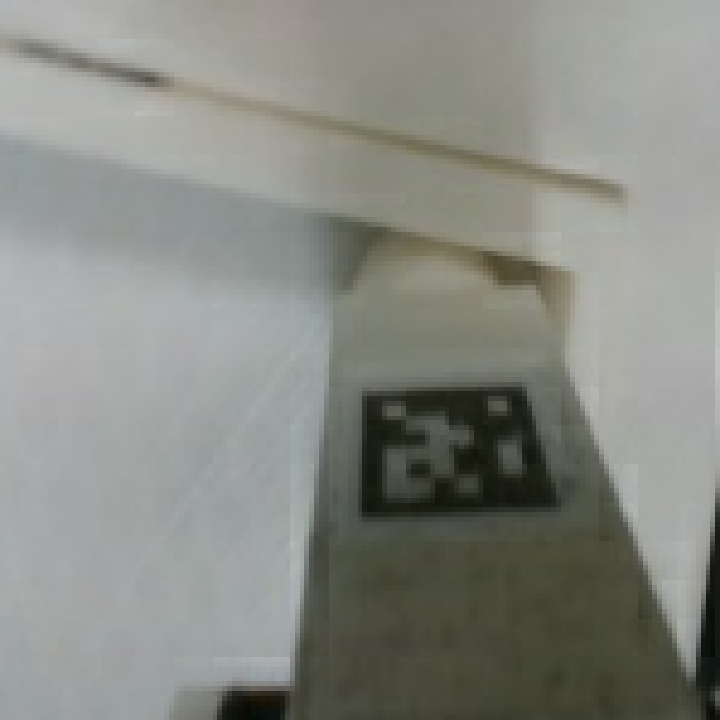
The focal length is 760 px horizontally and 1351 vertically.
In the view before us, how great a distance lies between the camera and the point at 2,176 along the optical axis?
5.51 inches

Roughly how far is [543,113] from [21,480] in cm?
10.5

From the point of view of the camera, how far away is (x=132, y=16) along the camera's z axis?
10.9 centimetres

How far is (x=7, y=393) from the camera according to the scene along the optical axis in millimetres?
147

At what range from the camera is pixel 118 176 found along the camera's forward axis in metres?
0.140

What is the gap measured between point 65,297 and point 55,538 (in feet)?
0.090

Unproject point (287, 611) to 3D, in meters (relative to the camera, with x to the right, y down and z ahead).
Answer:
(-0.014, 0.028, 0.153)

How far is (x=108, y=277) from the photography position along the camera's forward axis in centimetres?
14.3

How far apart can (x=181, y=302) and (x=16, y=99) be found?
0.122ft

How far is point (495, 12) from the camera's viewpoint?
10.7 centimetres

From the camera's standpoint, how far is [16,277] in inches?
5.64

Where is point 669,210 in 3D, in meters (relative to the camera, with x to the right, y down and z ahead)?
(0.046, -0.013, 0.112)

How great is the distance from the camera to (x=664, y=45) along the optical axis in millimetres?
108

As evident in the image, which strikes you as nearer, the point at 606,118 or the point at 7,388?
the point at 606,118

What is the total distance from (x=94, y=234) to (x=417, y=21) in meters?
0.067

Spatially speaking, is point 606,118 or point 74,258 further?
point 74,258

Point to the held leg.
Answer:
[471, 533]
